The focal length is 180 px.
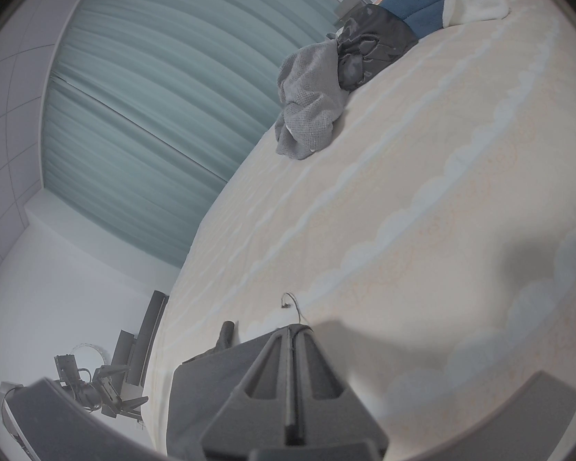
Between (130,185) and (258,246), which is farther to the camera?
(130,185)

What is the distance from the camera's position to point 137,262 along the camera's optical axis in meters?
1.933

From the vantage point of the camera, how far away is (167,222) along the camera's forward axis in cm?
179.8

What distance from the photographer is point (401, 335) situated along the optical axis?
6.5cm

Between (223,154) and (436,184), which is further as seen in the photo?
(223,154)

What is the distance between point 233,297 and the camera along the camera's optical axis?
217 millimetres

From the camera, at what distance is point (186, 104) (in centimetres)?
110.4

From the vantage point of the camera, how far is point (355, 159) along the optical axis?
0.522ft

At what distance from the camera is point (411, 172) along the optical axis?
0.335ft

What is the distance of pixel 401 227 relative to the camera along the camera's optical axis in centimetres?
9.3

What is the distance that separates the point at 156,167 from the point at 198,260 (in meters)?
1.423

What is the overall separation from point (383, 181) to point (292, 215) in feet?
0.342

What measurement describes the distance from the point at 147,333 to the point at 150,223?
131.4 cm

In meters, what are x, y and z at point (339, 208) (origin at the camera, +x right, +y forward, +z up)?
(0.042, 0.144, 0.019)

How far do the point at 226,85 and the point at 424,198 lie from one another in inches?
59.84

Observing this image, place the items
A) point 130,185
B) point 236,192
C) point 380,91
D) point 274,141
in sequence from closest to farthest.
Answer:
point 380,91, point 274,141, point 236,192, point 130,185

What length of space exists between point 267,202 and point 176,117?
58.97 inches

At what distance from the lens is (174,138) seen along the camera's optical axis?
1.258m

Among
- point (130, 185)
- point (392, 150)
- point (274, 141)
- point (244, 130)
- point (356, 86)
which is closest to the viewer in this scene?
point (392, 150)

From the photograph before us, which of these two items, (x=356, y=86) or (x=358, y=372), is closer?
(x=358, y=372)

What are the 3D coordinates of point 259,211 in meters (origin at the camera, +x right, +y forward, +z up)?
(-0.047, 0.295, 0.032)

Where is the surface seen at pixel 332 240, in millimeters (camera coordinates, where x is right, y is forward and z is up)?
(34, 132, -8)

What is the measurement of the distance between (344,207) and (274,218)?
0.379 feet
